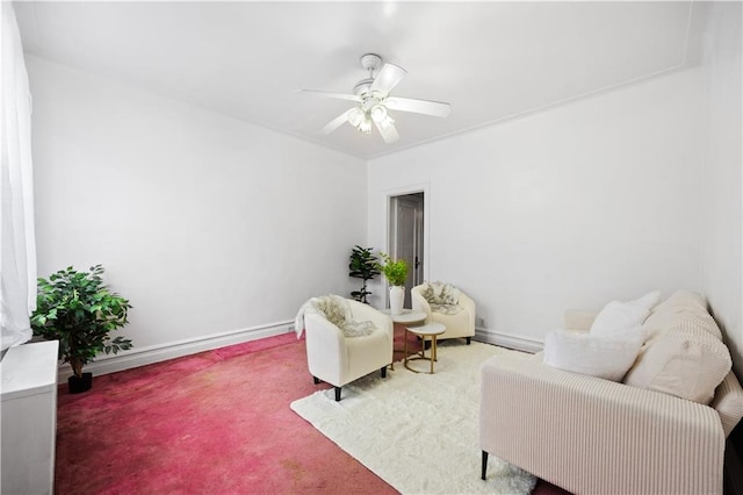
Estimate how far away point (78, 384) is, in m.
2.598
